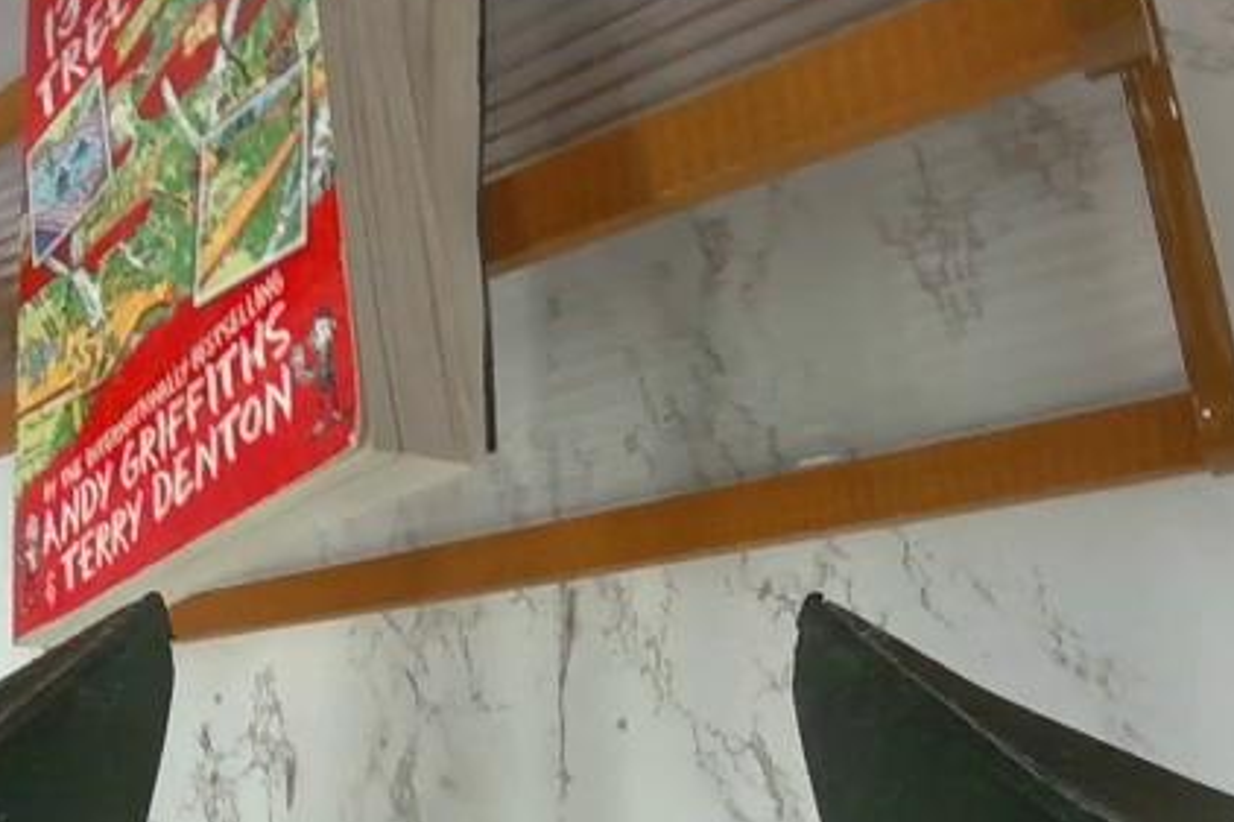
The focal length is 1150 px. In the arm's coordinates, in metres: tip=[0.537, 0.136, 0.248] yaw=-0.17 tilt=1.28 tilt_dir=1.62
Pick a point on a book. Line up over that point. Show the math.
Book: at (255, 288)
Where the gripper would land: (958, 764)
Error right in the image ≈ -0.059 m
Error up in the image ≈ 0.074 m
Image right, in the arm's axes = (cos(yaw), sin(yaw)) = (cos(-0.17), sin(-0.17)) = (0.986, -0.169)
Image up, in the arm's axes = (-sin(yaw), cos(yaw)) = (0.169, 0.986)
Move = error right × image right + error up × image up = -0.059 × (0.986, -0.169) + 0.074 × (0.169, 0.986) = (-0.046, 0.083) m
Goal = tip + move = (0.537, 0.136) + (-0.046, 0.083) = (0.491, 0.219) m
Length of the move = √((-0.046)² + 0.083²) = 0.095 m
Lined up before the move (within 0.02 m)? 0.095 ≥ 0.02, so no
